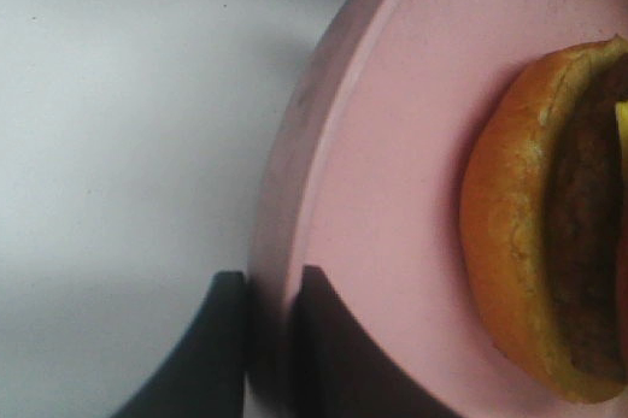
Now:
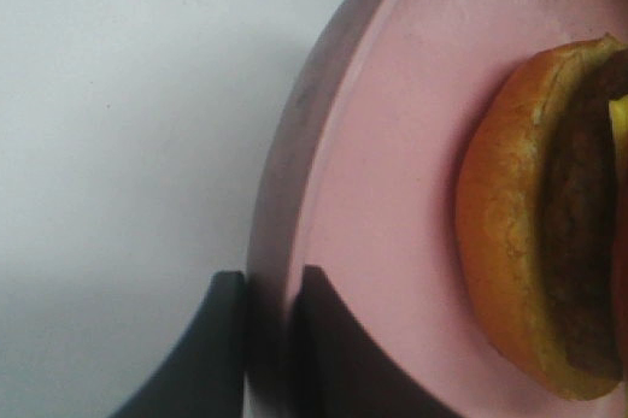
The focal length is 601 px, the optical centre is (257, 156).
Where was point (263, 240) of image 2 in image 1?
moved
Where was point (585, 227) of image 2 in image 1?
moved
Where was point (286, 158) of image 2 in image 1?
moved
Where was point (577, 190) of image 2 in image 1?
moved
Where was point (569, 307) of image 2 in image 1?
moved
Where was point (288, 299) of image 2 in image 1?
on the gripper
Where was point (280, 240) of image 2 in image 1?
moved
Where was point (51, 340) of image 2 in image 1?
out of view
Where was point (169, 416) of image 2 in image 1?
on the gripper
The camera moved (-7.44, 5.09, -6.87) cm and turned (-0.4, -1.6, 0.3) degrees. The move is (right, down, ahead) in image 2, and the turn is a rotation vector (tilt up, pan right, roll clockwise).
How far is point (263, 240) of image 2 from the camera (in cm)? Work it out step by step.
Match in image 1: it moved, so can't triangulate
Depth by eye ≈ 11.1 cm
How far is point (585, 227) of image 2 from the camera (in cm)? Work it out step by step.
Match in image 1: it moved, so can't triangulate
Depth by eye ≈ 14.5 cm
